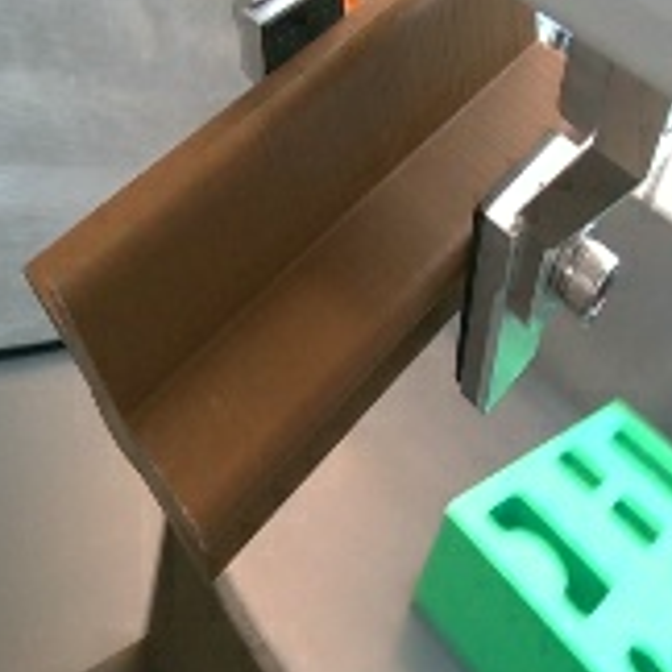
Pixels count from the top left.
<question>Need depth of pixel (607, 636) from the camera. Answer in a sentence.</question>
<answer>The depth at pixel (607, 636) is 290 millimetres.</answer>
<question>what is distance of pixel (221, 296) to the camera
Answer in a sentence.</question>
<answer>The estimated depth of pixel (221, 296) from the camera is 131 millimetres.</answer>
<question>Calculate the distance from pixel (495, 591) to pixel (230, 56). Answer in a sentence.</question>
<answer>The segment joining pixel (495, 591) and pixel (230, 56) has a length of 375 millimetres.</answer>
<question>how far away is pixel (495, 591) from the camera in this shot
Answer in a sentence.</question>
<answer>The distance between the lens and pixel (495, 591) is 304 millimetres.</answer>
